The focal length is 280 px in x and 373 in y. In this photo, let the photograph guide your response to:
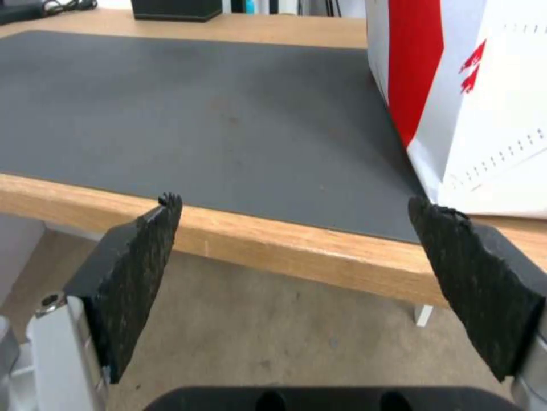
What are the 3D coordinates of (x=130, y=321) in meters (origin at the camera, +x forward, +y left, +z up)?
(0.087, 0.046, -0.028)

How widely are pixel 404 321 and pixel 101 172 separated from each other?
3.704ft

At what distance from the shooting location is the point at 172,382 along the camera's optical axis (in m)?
0.960

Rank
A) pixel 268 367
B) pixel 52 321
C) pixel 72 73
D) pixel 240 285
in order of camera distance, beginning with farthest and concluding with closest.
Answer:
pixel 240 285 → pixel 268 367 → pixel 72 73 → pixel 52 321

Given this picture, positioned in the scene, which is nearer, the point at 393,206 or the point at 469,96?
the point at 469,96

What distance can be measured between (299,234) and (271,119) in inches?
5.94

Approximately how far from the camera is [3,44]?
0.557 m

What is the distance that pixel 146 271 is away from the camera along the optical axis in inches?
3.89

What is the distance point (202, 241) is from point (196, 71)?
0.940 feet

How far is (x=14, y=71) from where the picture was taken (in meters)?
0.455

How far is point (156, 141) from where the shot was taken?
30.5 centimetres

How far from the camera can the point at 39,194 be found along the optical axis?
262 mm

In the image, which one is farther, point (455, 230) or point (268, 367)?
point (268, 367)

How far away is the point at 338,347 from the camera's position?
1032 mm

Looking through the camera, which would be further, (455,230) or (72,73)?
(72,73)

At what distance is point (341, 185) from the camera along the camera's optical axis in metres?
0.256

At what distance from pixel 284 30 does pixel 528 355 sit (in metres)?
0.640

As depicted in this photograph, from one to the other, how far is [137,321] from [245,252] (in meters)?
0.142

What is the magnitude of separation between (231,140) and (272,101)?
0.302ft

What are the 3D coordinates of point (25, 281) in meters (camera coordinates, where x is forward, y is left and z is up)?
(1.238, 1.135, -0.264)

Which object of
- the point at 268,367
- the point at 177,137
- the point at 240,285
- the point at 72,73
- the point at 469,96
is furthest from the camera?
the point at 240,285

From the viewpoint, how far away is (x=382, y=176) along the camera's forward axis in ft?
0.865

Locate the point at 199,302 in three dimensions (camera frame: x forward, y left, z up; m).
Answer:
(1.152, 0.317, -0.307)
